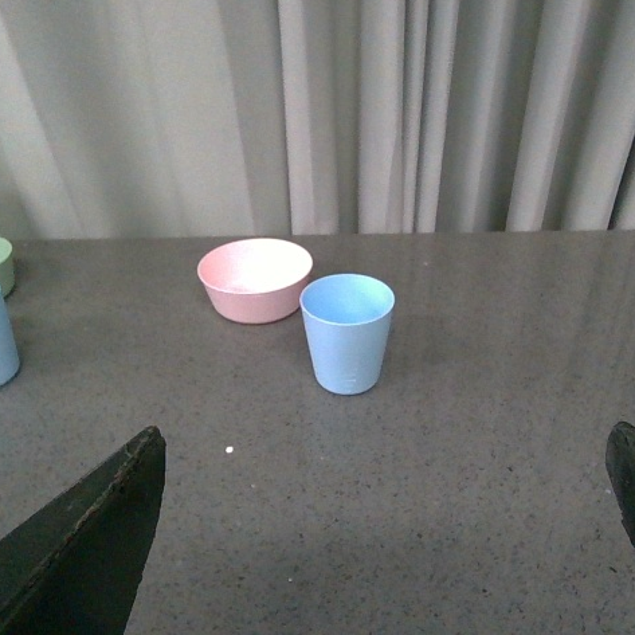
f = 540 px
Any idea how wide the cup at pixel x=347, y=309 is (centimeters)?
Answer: ~6.4 centimeters
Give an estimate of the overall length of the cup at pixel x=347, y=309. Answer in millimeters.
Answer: ~103 millimeters
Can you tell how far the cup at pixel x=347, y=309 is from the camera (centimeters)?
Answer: ~47.4 centimeters
